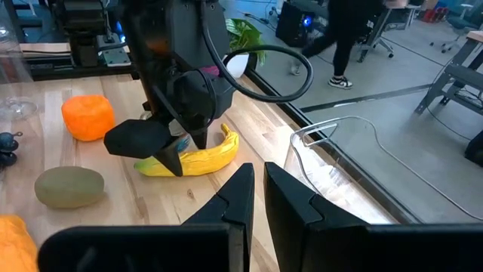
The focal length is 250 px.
Operator: In the real world, how wide is the green fruit (m)? Tell me briefly.
Robot: 0.049 meters, roughly.
Operator: The banana is how far from the camera (m)? Answer in a sentence.
Robot: That's 0.371 meters.
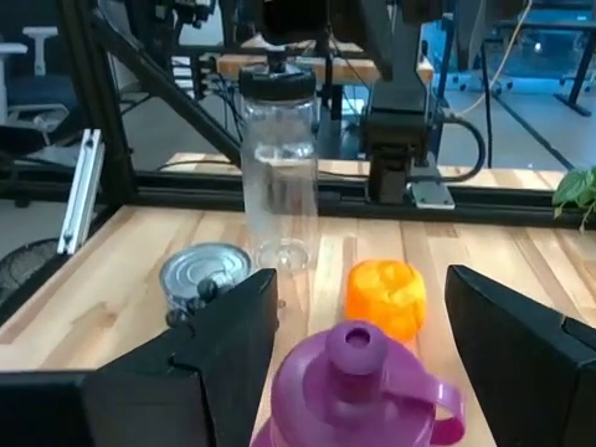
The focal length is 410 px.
Operator: In the real world, how wide is the bottle seen at 277,85 (m)? Tell me briefly.
Robot: 0.071 meters, roughly.
Operator: The small tin can is how far from the camera (m)? Answer in a sentence.
Robot: That's 0.394 meters.
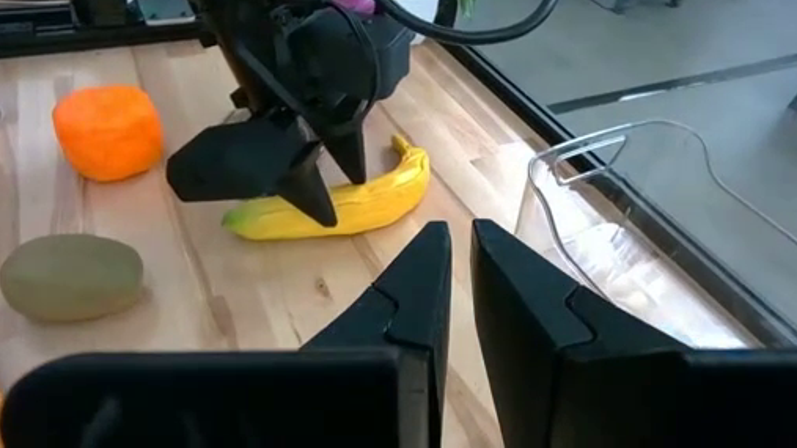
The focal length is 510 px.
Operator: The green fruit is how far from the camera (m)? Answer in a sentence.
Robot: That's 0.287 meters.
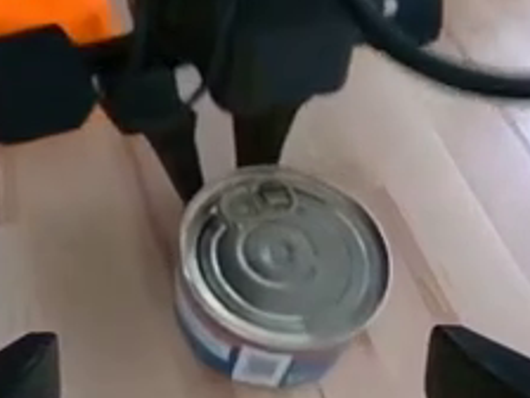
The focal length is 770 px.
Operator: The small tin can seen at 282,278 is how far from the camera (m)? Answer in a sentence.
Robot: That's 0.281 meters.
